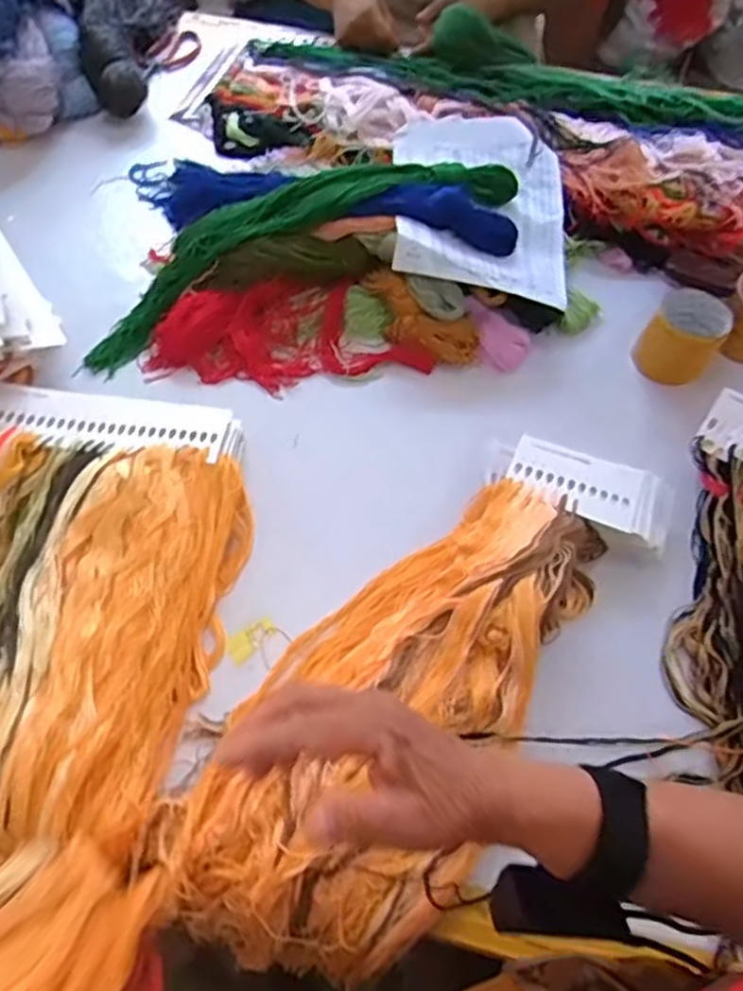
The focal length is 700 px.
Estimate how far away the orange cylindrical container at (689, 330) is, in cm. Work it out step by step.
Edge pixels: (711, 294), (655, 382)
Actual span: about 12.1 cm
Span in the image = sqrt((711 - 655)^2 + (382 - 294)^2) = 104 px
Distance from the camera = focal length * actual span / span in the image = 700 * 12.1 / 104 = 81.4 cm
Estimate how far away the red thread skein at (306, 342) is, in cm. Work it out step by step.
Edge pixels: (142, 368), (435, 361)
Actual span: about 34.1 cm
Span in the image = sqrt((435 - 142)^2 + (368 - 361)^2) = 293 px
Distance from the camera = focal length * actual span / span in the image = 700 * 34.1 / 293 = 81.5 cm
